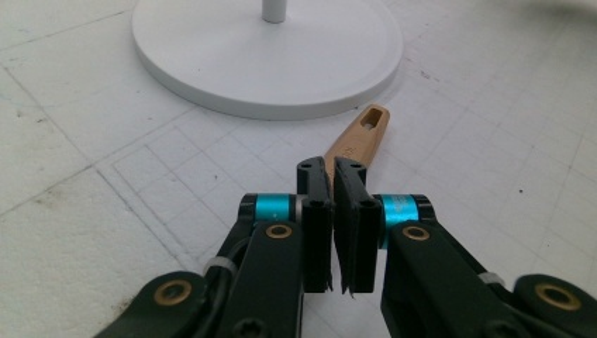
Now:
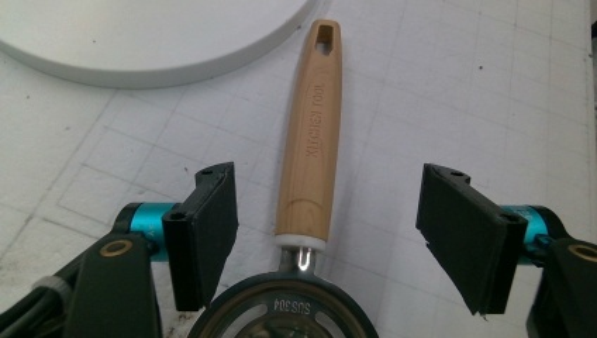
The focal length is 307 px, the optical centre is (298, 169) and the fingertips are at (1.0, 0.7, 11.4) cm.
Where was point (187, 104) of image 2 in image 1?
[241, 132]
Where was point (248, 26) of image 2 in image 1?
[313, 92]
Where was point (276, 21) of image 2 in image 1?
[337, 95]
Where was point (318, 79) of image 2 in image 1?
[352, 143]
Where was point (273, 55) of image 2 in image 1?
[326, 120]
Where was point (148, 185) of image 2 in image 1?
[181, 177]
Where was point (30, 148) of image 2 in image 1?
[119, 122]
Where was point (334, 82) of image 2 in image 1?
[366, 150]
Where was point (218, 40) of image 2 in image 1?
[286, 94]
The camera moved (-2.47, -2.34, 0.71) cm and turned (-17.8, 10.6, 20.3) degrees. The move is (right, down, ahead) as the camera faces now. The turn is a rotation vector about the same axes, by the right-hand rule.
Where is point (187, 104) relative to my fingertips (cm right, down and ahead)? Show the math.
Same point in image 1: (241, 132)
Lens distortion: small
Corrected for the turn = (241, 132) rotated by (17.8, -10.6, -20.3) degrees = (143, 62)
Parallax in x = 143 - 187 = -44 px
Pixels from centre = 143 - 298 = -155 px
Depth = (focal length × move right - pixels from centre × move ahead) / parallax = (307 × (-2.47) - (-155) × 0.71) / (-44) = (-758.29 - (-110.05)) / (-44) = -648.24 / (-44) = 14.7 cm
Right of the camera = (x - centre x) × depth / focal length = (187 - 298) × 14.7 / 307 = -5.3 cm
Down from the camera = (y - centre y) × depth / focal length = (104 - 169) × 14.7 / 307 = -3.1 cm
Offset = (right, down, depth) - fingertips = (-5.3, -3.1, 14.7) - (1.0, 0.7, 11.4) = (-6.3, -3.8, 3.3) cm
If I closed now, would that point be between the fingertips? no
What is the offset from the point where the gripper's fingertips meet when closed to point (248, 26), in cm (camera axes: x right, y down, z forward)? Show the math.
Same point in image 1: (313, 92)
Lens distortion: small
Corrected for the turn = (313, 92) rotated by (17.8, -10.6, -20.3) degrees = (204, -12)
Parallax in x = 204 - 248 = -44 px
Pixels from centre = 204 - 298 = -94 px
Depth = (focal length × move right - pixels from centre × move ahead) / parallax = (307 × (-2.47) - (-94) × 0.71) / (-44) = (-758.29 - (-66.74)) / (-44) = -691.55 / (-44) = 15.7 cm
Right of the camera = (x - centre x) × depth / focal length = (248 - 298) × 15.7 / 307 = -2.6 cm
Down from the camera = (y - centre y) × depth / focal length = (26 - 169) × 15.7 / 307 = -7.3 cm
Offset = (right, down, depth) - fingertips = (-2.6, -7.3, 15.7) - (1.0, 0.7, 11.4) = (-3.6, -8.0, 4.3) cm
If I closed now, would that point be between the fingertips? no
